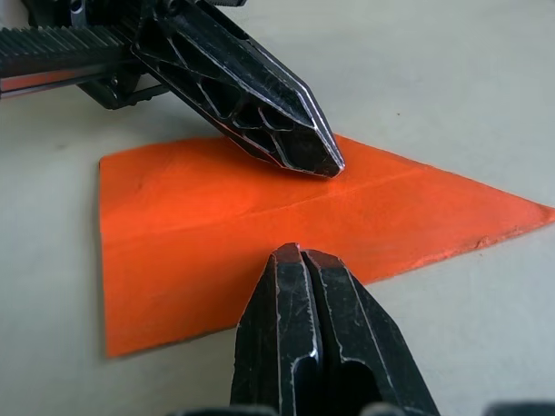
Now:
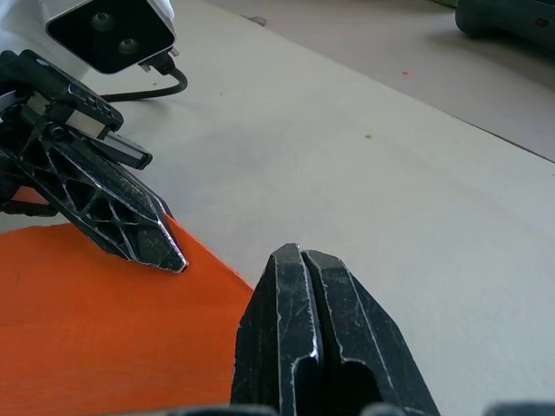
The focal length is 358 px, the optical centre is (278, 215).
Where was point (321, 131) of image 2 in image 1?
[493, 54]
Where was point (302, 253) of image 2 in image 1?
on the gripper
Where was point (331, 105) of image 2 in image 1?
[504, 26]
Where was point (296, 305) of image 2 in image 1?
on the gripper
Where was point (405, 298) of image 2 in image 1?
out of view
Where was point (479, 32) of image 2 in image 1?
out of view
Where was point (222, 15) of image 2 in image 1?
out of view
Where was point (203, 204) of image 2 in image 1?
[338, 111]
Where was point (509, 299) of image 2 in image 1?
out of view
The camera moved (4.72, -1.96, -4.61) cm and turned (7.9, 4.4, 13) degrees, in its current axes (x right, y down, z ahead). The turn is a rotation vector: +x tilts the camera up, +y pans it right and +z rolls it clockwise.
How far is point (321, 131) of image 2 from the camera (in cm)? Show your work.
In image 1: (493, 54)
Lens distortion: small
Corrected for the turn = (493, 54) rotated by (-7.9, -4.4, -13) degrees = (415, 78)
Shift in x = 415 - 321 = 94 px
Pixels from centre = 415 - 278 = 137 px
Depth = (focal length * move right - pixels from centre * move ahead) / shift = (358 * 4.72 - 137 * (-4.61)) / 94 = (1689.76 - (-631.57)) / 94 = 2321.33 / 94 = 24.7 cm
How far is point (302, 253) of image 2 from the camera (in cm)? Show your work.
In image 1: it moves with the camera, so can't triangulate
Estimated depth ≈ 8.6 cm
